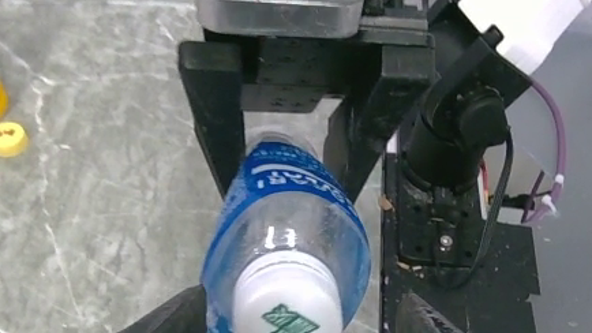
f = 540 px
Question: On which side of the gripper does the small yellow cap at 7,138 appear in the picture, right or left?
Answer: Left

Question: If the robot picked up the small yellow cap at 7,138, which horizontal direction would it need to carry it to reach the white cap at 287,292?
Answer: Right

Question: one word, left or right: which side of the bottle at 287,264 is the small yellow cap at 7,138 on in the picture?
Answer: Left

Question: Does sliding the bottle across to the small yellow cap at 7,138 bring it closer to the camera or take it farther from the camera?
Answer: Farther

